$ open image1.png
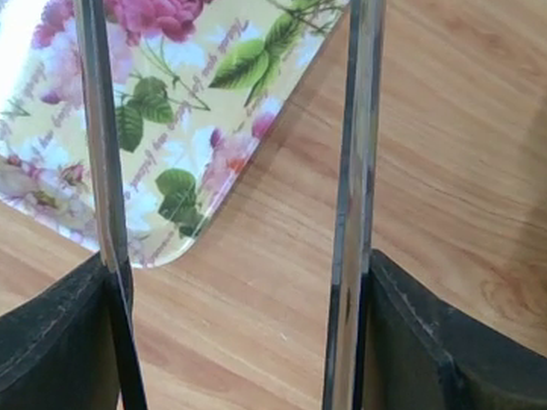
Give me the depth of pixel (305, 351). 27.5 centimeters
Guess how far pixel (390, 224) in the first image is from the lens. 26.8 centimeters
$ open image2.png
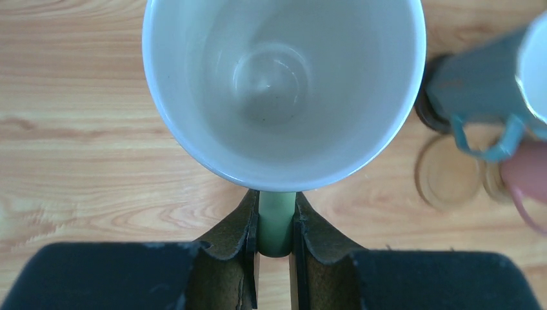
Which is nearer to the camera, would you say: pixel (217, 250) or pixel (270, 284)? Pixel (217, 250)
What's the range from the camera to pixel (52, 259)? 3.3 centimeters
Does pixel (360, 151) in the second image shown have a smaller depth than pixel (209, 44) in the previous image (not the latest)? Yep
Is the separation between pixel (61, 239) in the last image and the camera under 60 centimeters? Yep
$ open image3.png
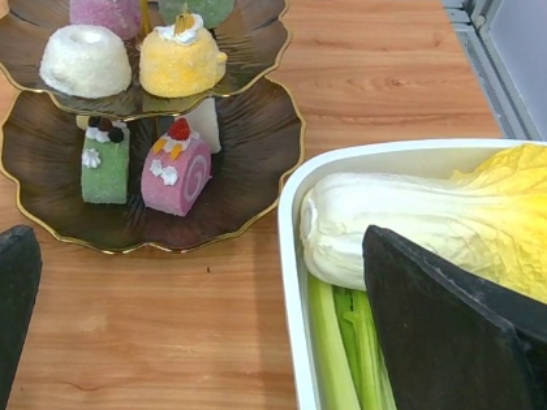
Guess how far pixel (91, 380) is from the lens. 36.1 centimeters
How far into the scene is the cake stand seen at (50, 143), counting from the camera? 44.7 centimeters
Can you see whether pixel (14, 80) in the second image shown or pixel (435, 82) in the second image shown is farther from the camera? Pixel (435, 82) in the second image shown
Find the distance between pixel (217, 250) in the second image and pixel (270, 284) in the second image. 25.6 centimeters
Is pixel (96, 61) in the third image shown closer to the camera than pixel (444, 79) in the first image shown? Nope
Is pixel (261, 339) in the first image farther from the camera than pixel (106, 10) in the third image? Nope
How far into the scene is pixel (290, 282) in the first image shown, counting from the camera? 26.8 centimeters
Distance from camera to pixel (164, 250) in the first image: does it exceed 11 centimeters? Yep
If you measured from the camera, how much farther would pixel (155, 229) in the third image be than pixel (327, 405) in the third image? 6.3 centimeters
